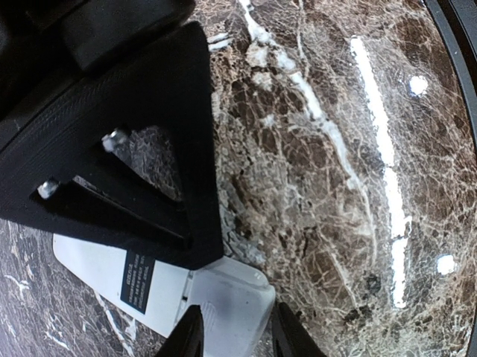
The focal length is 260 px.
**Question:** Tell me which way, left or right, the TCP should go for the dark label.
**Answer:** left

**Question:** How far must the end effector move forward until its tips are level with the dark label? Use cm.
**Answer:** 2.3

**Question:** How far above or below the gripper's pointing line does the dark label sit in the in-hand camera? Use cm. Count down as positive.
**Answer:** -0.4

